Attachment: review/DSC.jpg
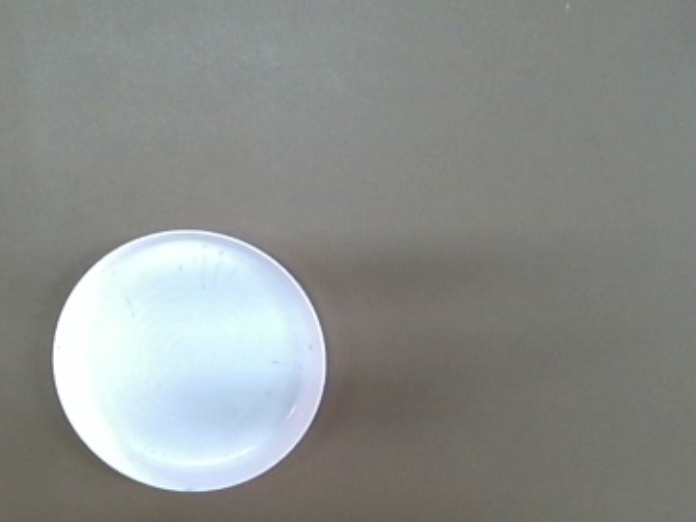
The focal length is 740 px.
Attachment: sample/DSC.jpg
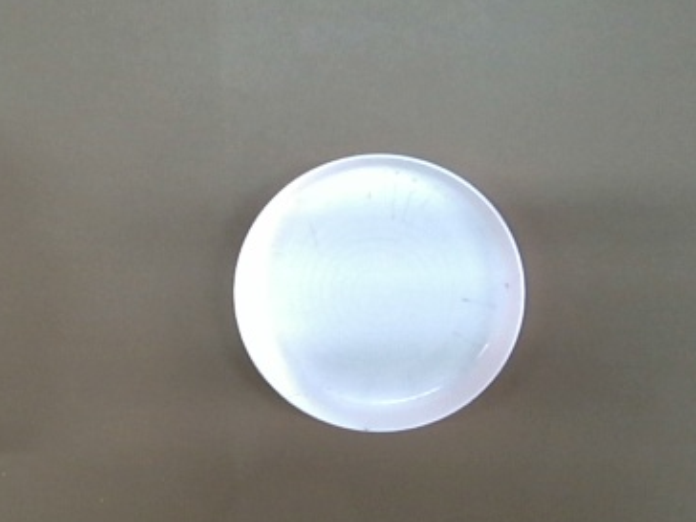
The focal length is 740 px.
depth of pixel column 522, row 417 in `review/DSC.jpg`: 54.2 centimetres
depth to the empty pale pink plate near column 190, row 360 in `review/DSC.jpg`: 50.0 centimetres
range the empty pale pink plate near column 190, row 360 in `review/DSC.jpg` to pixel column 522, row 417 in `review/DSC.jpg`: 24.2 centimetres
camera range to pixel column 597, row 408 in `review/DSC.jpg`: 54.8 centimetres
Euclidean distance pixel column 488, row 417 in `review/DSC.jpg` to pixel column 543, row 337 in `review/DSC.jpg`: 6.9 centimetres
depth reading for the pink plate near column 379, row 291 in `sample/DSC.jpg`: 49.2 centimetres
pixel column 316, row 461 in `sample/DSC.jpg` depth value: 52.7 centimetres
